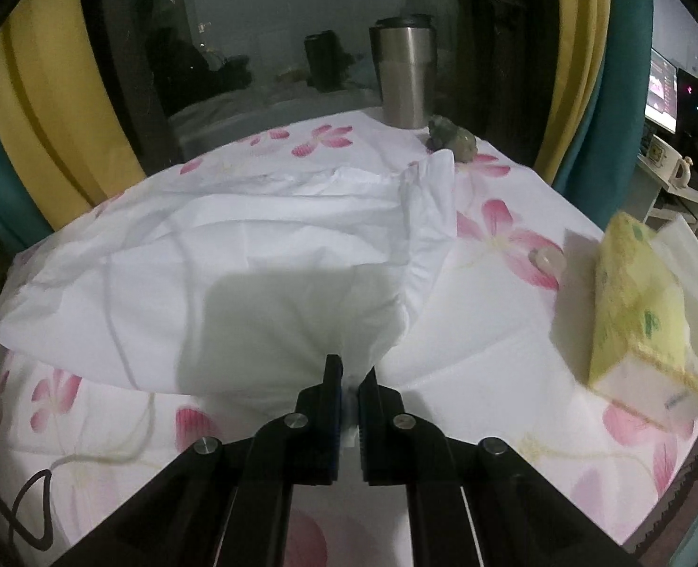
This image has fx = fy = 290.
Operator: How much more distant from the viewpoint is pixel 306,81 than pixel 123,192?
a) 32.8 cm b) 54.5 cm c) 11.9 cm d) 19.8 cm
Robot: d)
Operator: For this image, determine the depth of pixel 306,208.
a) 35.7 cm b) 20.8 cm
Robot: b)
Operator: What's the depth of pixel 149,99 in this frame?
a) 49.8 cm b) 34.1 cm
Robot: b)
Operator: More than 20 cm between the camera and pixel 511,106?
a) Yes b) No
Robot: a)
Operator: Which is at a greater distance from the camera, pixel 390,116 or pixel 220,450?
a) pixel 390,116 b) pixel 220,450
Robot: a)
Operator: How far is pixel 390,116 located from pixel 306,208?
a) 52.7 cm b) 5.1 cm c) 11.1 cm d) 24.2 cm
Robot: d)
